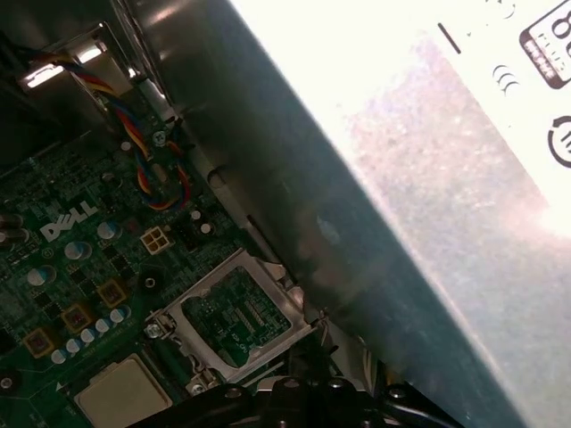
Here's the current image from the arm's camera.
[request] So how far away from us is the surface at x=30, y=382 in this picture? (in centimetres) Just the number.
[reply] 16.0
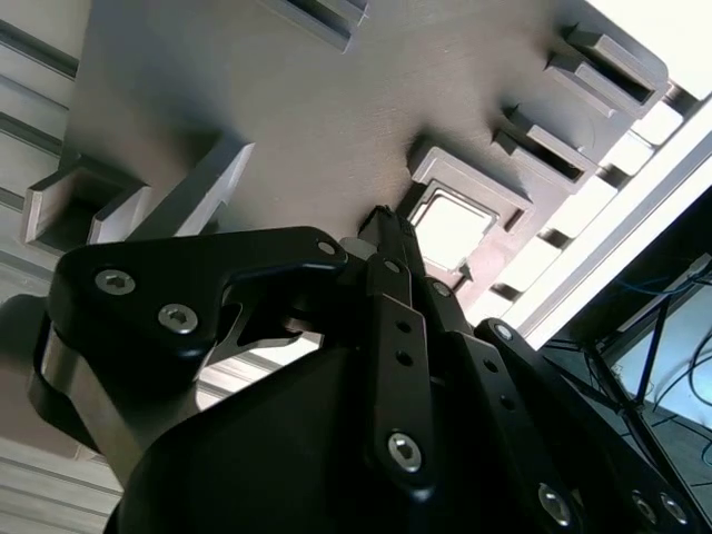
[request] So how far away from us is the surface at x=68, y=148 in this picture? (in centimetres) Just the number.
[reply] 20.1
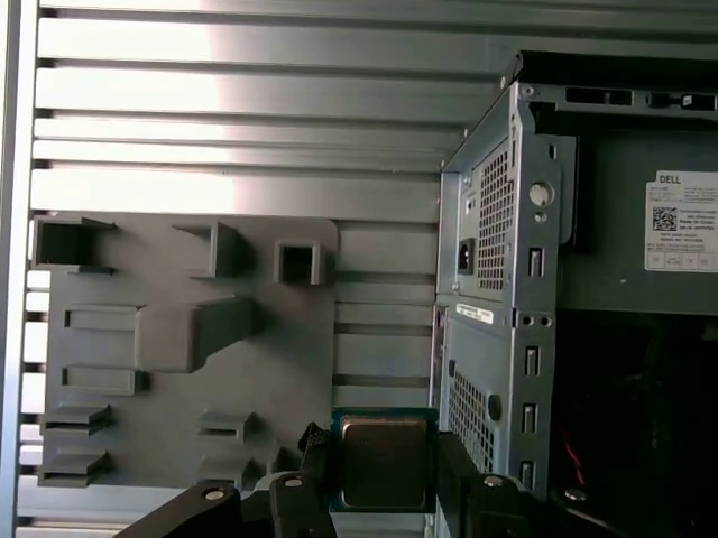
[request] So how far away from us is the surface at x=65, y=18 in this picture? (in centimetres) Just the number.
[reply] 34.5
